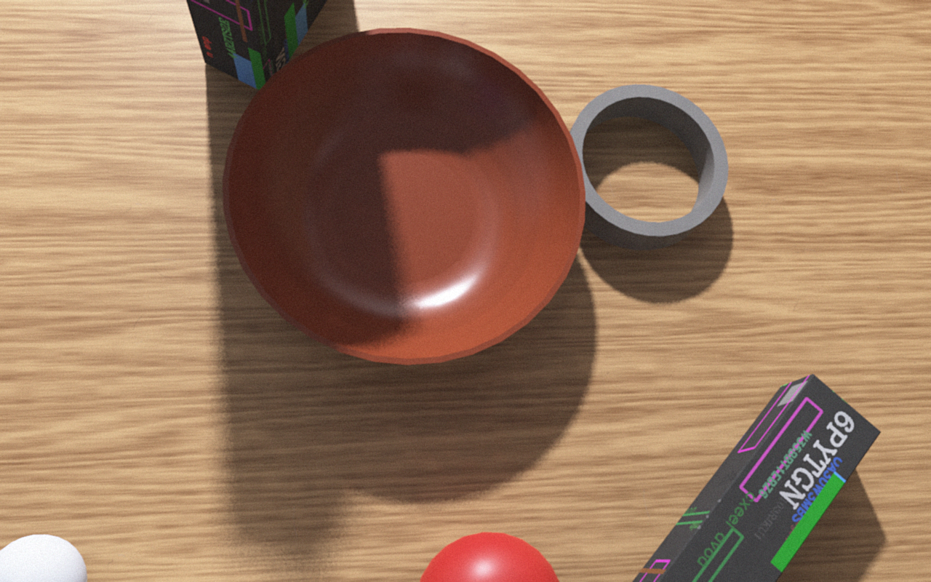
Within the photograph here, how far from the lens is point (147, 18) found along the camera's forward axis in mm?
505

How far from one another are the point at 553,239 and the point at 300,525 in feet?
0.64

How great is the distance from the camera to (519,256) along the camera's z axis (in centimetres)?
47.5

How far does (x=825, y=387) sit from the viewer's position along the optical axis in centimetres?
45.2

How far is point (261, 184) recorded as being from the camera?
0.46 meters

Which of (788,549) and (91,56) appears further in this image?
(91,56)

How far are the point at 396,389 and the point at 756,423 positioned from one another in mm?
194

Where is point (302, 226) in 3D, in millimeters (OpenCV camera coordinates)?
(-87, -34, 473)

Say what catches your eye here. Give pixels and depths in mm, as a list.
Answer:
- bowl (404, 196): 489 mm

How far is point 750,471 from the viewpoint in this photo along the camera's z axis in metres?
0.43

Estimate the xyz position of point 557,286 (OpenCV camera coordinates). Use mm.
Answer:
(46, -2, 442)

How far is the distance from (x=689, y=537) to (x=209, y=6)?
0.35 meters

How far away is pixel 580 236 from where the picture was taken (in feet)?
1.48

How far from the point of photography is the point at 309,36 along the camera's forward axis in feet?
1.69

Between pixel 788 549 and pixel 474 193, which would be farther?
pixel 474 193

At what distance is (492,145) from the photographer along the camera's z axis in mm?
495

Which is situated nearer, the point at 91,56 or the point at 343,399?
the point at 343,399

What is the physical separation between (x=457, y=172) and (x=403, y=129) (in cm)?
3.9
